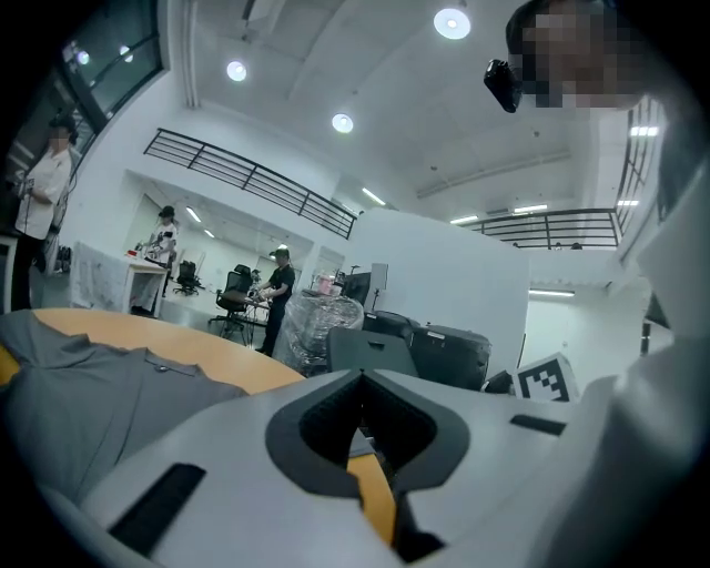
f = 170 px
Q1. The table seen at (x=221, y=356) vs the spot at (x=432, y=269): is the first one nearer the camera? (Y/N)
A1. Y

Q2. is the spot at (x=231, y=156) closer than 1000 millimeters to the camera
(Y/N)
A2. N

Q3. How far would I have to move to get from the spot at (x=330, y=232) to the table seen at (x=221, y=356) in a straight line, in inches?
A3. They're about 166.4 inches apart.

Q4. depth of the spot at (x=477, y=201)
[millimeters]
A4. About 5121 millimeters.

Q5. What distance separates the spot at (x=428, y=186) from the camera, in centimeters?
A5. Maybe 560.6 centimeters.

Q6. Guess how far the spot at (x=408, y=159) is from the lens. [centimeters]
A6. It's roughly 464.4 centimeters from the lens.

